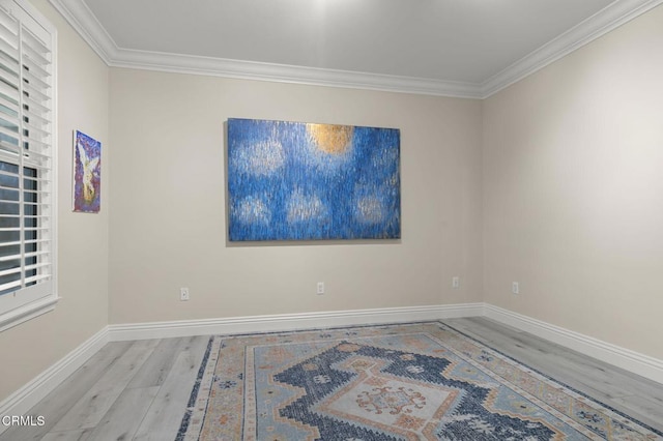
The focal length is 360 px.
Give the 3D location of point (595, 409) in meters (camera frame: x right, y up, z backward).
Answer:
(1.52, -1.09, -2.10)

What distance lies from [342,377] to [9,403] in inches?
74.9

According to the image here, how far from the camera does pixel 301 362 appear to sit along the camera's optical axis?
2820mm

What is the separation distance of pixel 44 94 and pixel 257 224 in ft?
6.17

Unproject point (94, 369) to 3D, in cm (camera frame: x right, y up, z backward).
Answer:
(-176, -111, -271)

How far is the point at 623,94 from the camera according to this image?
2705 millimetres

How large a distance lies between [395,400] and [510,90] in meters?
3.31

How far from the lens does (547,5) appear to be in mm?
2676

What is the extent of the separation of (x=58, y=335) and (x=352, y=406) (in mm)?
2023

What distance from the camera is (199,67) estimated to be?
11.5 feet

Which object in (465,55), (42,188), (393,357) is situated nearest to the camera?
(42,188)

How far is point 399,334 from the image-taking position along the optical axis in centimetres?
352

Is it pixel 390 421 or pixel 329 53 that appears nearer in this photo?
pixel 390 421

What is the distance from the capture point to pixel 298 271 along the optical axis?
377cm

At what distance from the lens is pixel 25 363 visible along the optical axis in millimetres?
2098

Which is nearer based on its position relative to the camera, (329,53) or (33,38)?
(33,38)

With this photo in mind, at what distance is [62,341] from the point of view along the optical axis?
8.26ft

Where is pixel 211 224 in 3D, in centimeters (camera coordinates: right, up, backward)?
(-117, -4, -357)

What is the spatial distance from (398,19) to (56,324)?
3.30 m

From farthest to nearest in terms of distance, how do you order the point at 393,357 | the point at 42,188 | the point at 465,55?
the point at 465,55, the point at 393,357, the point at 42,188

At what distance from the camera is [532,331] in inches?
139

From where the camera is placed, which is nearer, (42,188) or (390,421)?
(390,421)

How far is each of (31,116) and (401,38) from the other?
275 centimetres
